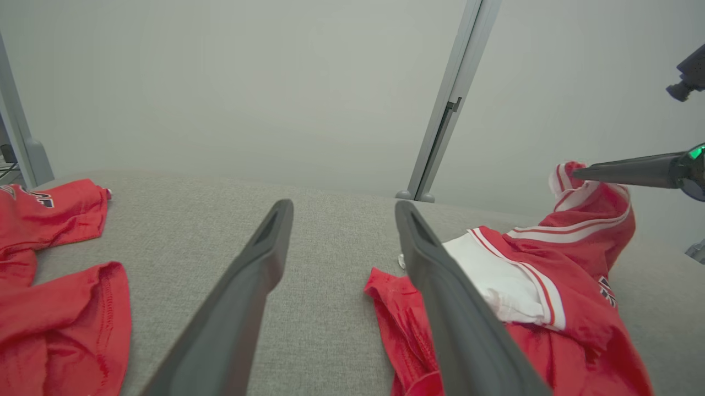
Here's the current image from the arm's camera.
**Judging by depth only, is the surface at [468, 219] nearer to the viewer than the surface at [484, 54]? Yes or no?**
Yes.

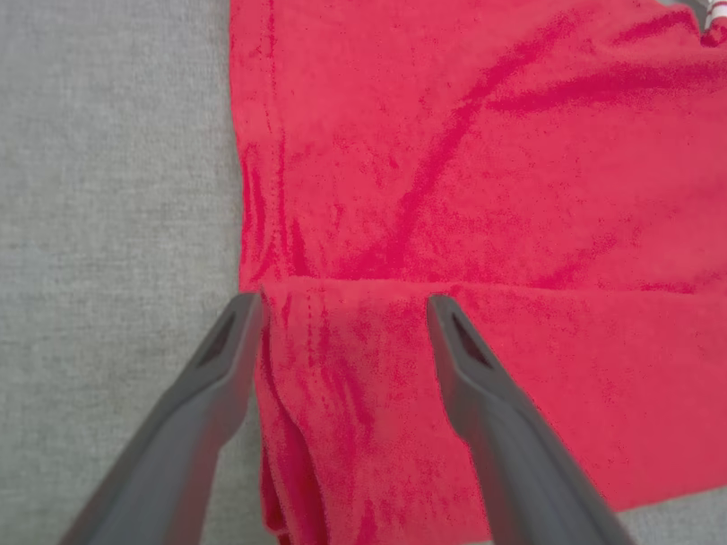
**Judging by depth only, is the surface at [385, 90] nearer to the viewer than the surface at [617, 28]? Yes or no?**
Yes.

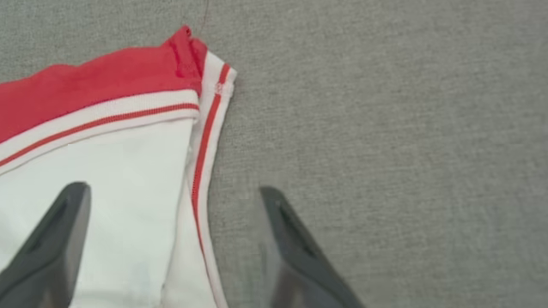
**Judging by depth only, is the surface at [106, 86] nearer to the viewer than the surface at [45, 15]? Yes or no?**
Yes.

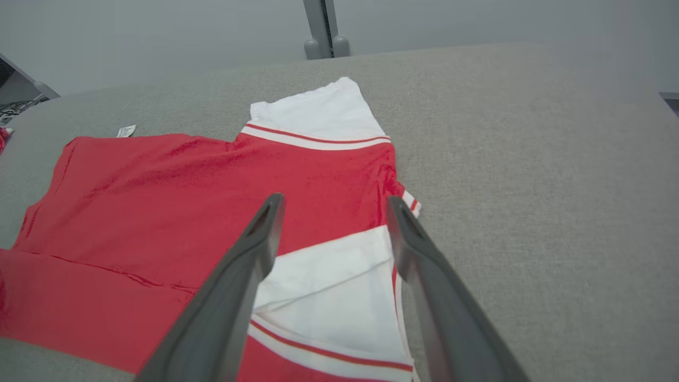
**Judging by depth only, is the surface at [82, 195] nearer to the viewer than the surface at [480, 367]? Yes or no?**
No.

